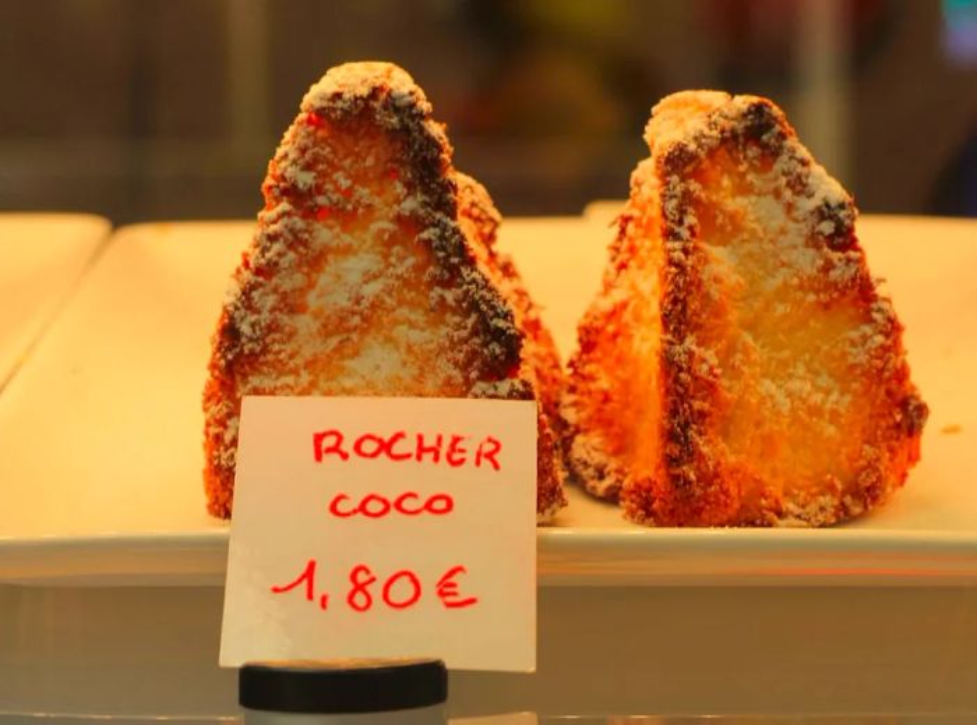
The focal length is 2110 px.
Tell me the distance from the viewpoint to the spot at pixel (x=822, y=414). Use millimeters.
Approximately 390 millimeters.
distance from camera to the white price card (millimeters)?
Its depth is about 340 millimeters.
Checking: how far is the white price card at (x=383, y=533) from the coconut macaroon at (x=376, y=276) (millimeters)?
My estimate is 58 millimeters.
